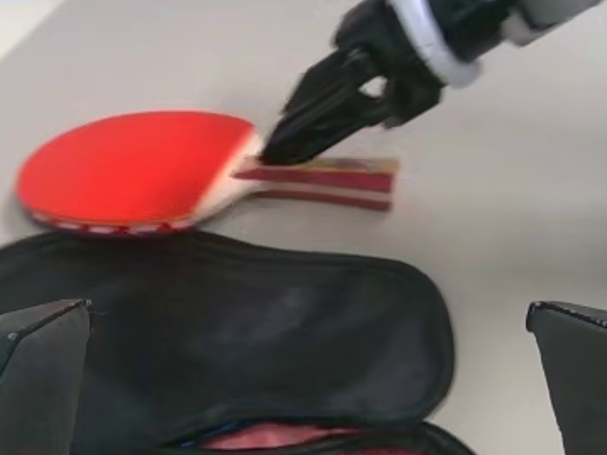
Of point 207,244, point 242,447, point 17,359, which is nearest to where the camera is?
point 17,359

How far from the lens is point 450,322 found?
12.88 inches

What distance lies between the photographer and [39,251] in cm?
40.6

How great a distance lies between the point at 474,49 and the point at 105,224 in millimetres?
228

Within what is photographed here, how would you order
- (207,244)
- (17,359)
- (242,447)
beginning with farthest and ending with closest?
(207,244), (242,447), (17,359)

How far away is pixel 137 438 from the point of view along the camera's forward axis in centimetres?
28.5

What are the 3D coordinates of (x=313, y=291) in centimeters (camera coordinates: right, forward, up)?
(0.5, 34.4, -3.3)

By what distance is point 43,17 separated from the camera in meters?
0.80

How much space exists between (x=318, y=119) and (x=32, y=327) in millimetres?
318

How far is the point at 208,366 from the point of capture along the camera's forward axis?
31.2 cm

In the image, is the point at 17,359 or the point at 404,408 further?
the point at 404,408

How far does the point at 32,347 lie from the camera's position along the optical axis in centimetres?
7.8

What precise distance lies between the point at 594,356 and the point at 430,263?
27.5 cm

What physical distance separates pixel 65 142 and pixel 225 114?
12.5cm

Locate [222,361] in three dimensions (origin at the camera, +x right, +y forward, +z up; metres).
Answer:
(-0.038, 0.313, -0.064)

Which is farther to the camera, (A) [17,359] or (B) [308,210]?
(B) [308,210]

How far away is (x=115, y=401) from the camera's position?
0.997ft

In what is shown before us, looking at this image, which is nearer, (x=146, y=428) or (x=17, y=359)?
(x=17, y=359)

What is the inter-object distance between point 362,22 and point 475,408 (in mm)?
201

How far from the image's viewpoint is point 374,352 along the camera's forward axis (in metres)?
0.31

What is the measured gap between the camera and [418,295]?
13.31 inches

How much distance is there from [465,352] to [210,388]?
11.9 centimetres

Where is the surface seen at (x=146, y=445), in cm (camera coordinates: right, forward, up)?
(-6.7, 28.1, -9.4)
